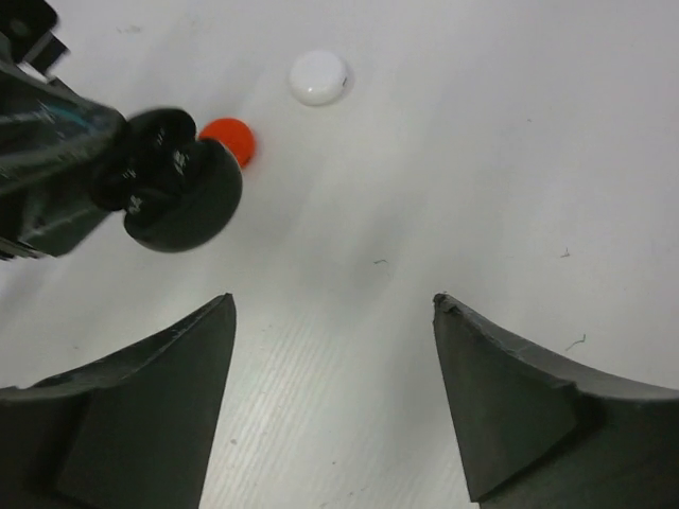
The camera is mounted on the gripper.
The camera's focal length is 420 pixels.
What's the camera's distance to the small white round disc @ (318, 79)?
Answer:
13.1 inches
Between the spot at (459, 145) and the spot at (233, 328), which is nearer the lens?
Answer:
the spot at (233, 328)
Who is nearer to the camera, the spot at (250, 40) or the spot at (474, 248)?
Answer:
the spot at (474, 248)
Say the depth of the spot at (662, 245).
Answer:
10.5 inches
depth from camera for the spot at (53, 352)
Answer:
12.6 inches
